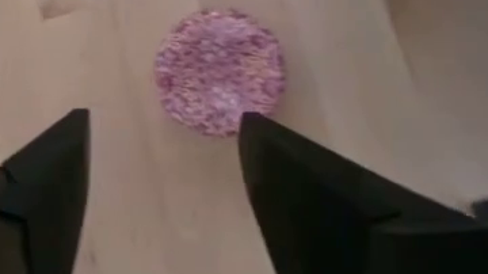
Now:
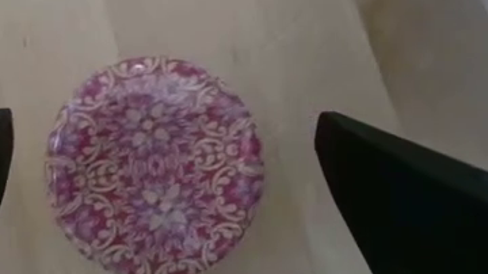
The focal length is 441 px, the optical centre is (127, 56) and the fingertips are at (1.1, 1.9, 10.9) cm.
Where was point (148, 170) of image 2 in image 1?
[215, 74]
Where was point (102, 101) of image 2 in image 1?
[186, 34]
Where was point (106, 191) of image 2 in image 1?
[190, 87]
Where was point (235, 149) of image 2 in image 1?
[268, 62]
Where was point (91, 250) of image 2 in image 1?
[181, 118]
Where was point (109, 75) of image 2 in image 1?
[190, 19]
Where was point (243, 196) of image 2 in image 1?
[272, 89]
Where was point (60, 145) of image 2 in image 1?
[162, 60]
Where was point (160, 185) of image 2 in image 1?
[222, 83]
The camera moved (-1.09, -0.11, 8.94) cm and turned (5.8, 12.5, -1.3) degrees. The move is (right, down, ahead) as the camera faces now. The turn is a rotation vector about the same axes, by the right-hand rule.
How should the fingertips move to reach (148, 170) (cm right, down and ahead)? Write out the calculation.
Match in image 1: (215, 74)
Lens distortion: small
Corrected for the turn = (215, 74) rotated by (-5.8, -12.5, 1.3) degrees = (117, 119)
Parallax in y = 119 - 170 = -51 px
Pixels from centre = 119 - 56 = 63 px
Depth = (focal length · move down - pixels from centre · move ahead) / parallax = (441 · (-0.11) - 63 · 8.94) / (-51) = (-48.51 - 563.22) / (-51) = -611.73 / (-51) = 12.0 cm
Right of the camera = (x - centre x) · depth / focal length = (148 - 127) · 12.0 / 441 = 0.6 cm
Down from the camera = (y - centre y) · depth / focal length = (170 - 56) · 12.0 / 441 = 3.1 cm
Offset = (right, down, depth) - fingertips = (0.6, 3.1, 12.0) - (1.1, 1.9, 10.9) = (-0.5, 1.2, 1.1) cm
Between the fingers? maybe
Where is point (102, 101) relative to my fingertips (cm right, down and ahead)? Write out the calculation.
Match in image 1: (186, 34)
Lens distortion: small, but the parallax is too slight for a reliable depth
Estimated depth ≈ 12.6 cm
Right of the camera = (x - centre x) · depth / focal length = (102 - 127) · 12.6 / 441 = -0.7 cm
Down from the camera = (y - centre y) · depth / focal length = (101 - 56) · 12.6 / 441 = 1.3 cm
Offset = (right, down, depth) - fingertips = (-0.7, 1.3, 12.6) - (1.1, 1.9, 10.9) = (-1.8, -0.6, 1.7) cm
Between the fingers? no
